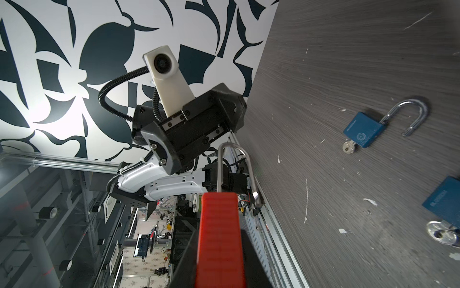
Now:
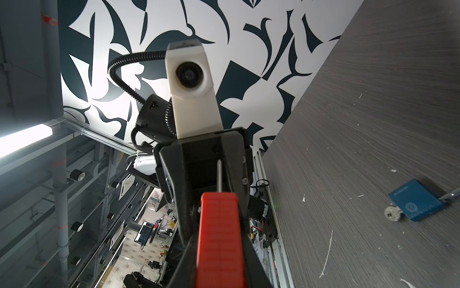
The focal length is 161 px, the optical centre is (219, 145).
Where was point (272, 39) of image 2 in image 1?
[217, 13]
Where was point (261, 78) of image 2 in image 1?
[216, 56]
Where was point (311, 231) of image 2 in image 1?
[290, 186]
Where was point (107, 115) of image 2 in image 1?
[59, 136]
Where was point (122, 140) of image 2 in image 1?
[86, 158]
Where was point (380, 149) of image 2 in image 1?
[330, 95]
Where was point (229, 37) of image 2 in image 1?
[173, 19]
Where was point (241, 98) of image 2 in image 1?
[201, 81]
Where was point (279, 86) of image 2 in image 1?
[235, 61]
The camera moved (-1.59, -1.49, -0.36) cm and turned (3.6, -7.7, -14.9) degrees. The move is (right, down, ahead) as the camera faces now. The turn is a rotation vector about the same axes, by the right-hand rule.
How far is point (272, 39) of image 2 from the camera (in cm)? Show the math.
In image 1: (217, 13)
Lens distortion: small, but non-square pixels can throw off triangulation
Depth by eye ≈ 57.9 cm
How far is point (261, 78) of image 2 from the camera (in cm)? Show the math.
In image 1: (216, 56)
Lens distortion: small, but non-square pixels can throw off triangulation
Depth by eye ≈ 64.0 cm
